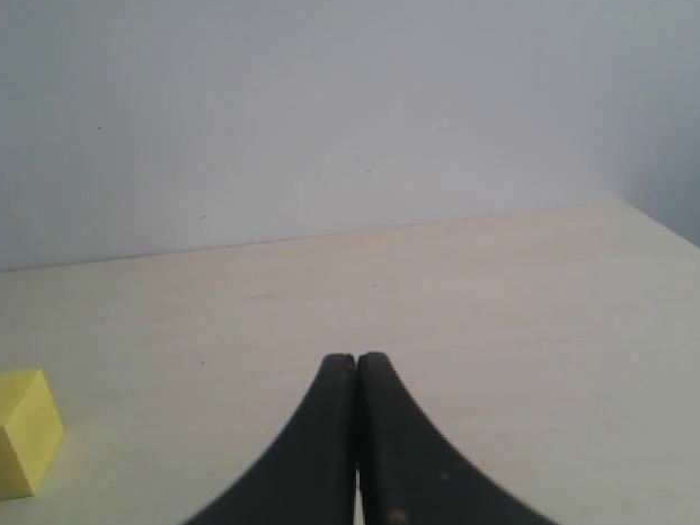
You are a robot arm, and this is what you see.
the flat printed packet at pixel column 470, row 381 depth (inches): no flat printed packet in this image
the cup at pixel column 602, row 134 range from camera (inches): not visible
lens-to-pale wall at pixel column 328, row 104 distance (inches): 24.4
